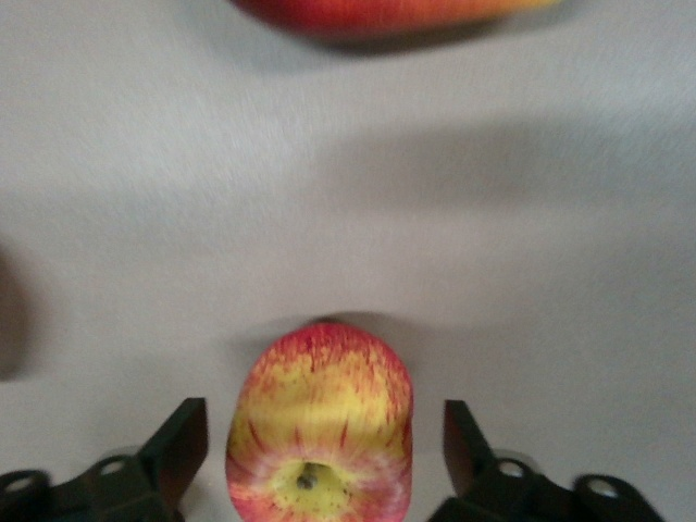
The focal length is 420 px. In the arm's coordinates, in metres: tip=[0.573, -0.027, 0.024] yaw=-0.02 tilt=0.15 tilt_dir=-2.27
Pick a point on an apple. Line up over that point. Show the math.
Apple: at (318, 431)
Where the gripper would land: (325, 425)
Offset right in the picture: about 0.005 m
Offset up in the picture: about 0.021 m
Picture right, in the arm's axes = (cos(yaw), sin(yaw)) = (cos(-0.02), sin(-0.02)) = (1.000, -0.020)
Picture up, in the arm's axes = (-sin(yaw), cos(yaw)) = (0.020, 1.000)
Move = offset right * picture right + offset up * picture up = 0.005 * (1.000, -0.020) + 0.021 * (0.020, 1.000) = (0.005, 0.021) m
Goal = tip + move = (0.573, -0.027) + (0.005, 0.021) = (0.578, -0.006) m
Length of the move = sqrt(0.005^2 + 0.021^2) = 0.022 m
Lined up before the move (within 0.02 m)? 0.022 >= 0.02, so no
